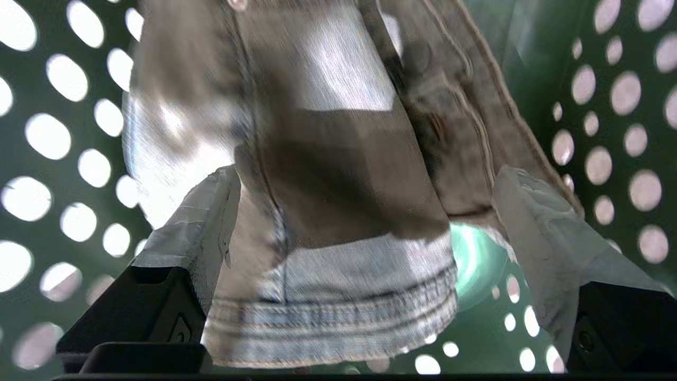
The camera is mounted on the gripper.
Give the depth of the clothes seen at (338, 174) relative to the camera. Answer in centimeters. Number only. 14.1
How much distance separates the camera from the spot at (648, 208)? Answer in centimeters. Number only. 14.0
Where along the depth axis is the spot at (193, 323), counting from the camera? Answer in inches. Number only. 3.4
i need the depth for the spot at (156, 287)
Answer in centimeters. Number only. 7.7
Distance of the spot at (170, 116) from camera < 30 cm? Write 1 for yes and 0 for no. 1
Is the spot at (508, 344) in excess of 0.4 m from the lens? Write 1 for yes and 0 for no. 0
